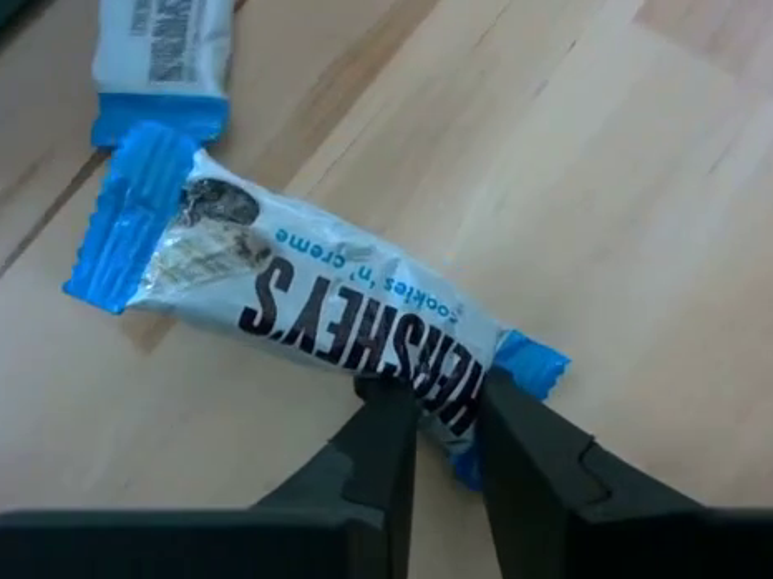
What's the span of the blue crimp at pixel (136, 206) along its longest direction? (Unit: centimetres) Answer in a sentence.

Measured along its longest side, the blue crimp at pixel (136, 206) is about 3.1cm.

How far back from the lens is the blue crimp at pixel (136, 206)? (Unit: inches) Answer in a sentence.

The blue crimp at pixel (136, 206) lies at roughly 3.4in from the camera.

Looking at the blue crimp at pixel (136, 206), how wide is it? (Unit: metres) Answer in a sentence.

The physical width of the blue crimp at pixel (136, 206) comes out to 0.011m.

